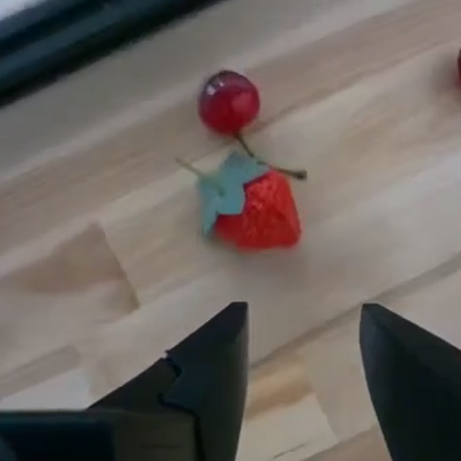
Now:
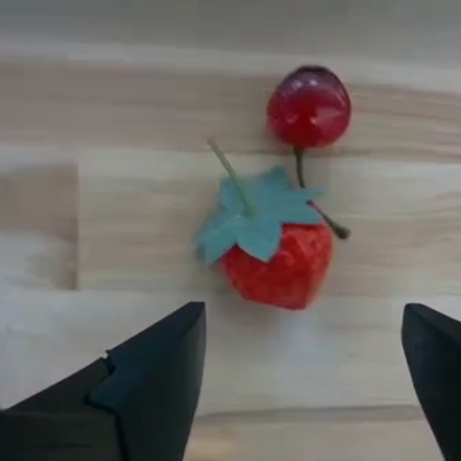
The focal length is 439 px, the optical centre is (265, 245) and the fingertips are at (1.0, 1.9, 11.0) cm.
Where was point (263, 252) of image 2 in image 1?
[237, 209]
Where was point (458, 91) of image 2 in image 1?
[331, 31]
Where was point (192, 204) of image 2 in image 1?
[188, 208]
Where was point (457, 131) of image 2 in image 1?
[347, 59]
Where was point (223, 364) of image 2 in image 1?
[265, 309]
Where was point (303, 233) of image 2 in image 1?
[259, 183]
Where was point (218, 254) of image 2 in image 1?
[209, 226]
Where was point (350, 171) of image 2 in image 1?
[283, 128]
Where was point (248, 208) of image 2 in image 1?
[221, 190]
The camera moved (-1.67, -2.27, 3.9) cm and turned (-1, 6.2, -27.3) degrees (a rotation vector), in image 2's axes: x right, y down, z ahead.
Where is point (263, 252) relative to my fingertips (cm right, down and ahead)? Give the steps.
Same point in image 1: (237, 209)
Lens distortion: small
Corrected for the turn = (237, 209) rotated by (1, -6.2, 27.3) degrees = (212, 181)
Parallax in y = 181 − 252 = -71 px
Pixels from centre = 181 − 245 = -64 px
Depth = (focal length × move down − pixels from centre × move ahead) / parallax = (439 × (-2.27) − (-64) × 3.9) / (-71) = (-996.53 − (-249.6)) / (-71) = -746.93 / (-71) = 10.5 cm
Right of the camera = (x − centre x) × depth / focal length = (263 − 265) × 10.5 / 439 = 0.0 cm
Down from the camera = (y − centre y) × depth / focal length = (252 − 245) × 10.5 / 439 = 0.2 cm
Offset = (right, down, depth) − fingertips = (0.0, 0.2, 10.5) − (1.0, 1.9, 11.0) = (-1.0, -1.7, -0.5) cm
Would closing now pinch that exact spot? maybe
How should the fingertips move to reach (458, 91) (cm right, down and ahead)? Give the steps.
Same point in image 1: (331, 31)
Lens distortion: small
Corrected for the turn = (331, 31) rotated by (1, -6.2, 27.3) degrees = (376, 69)
Parallax in x = 376 − 458 = -82 px
Pixels from centre = 376 − 265 = 111 px
Depth = (focal length × move right − pixels from centre × move ahead) / parallax = (439 × (-1.67) − 111 × 3.9) / (-82) = (-733.13 − 432.9) / (-82) = -1166.03 / (-82) = 14.2 cm
Right of the camera = (x − centre x) × depth / focal length = (458 − 265) × 14.2 / 439 = 6.2 cm
Down from the camera = (y − centre y) × depth / focal length = (91 − 245) × 14.2 / 439 = -5.0 cm
Offset = (right, down, depth) − fingertips = (6.2, -5.0, 14.2) − (1.0, 1.9, 11.0) = (5.2, -6.9, 3.2) cm
Would closing now pinch that exact spot? no
